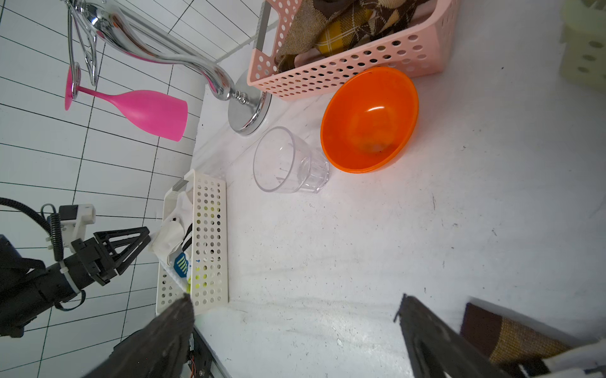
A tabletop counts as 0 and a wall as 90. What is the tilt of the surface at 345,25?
approximately 56 deg
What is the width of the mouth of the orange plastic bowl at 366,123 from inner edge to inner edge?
approximately 10 cm
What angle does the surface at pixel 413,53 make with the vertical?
approximately 4 deg
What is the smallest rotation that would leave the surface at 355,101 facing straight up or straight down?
approximately 62 deg
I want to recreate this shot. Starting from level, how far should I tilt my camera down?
approximately 48 deg
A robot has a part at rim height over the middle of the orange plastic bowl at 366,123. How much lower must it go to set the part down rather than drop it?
approximately 5 cm
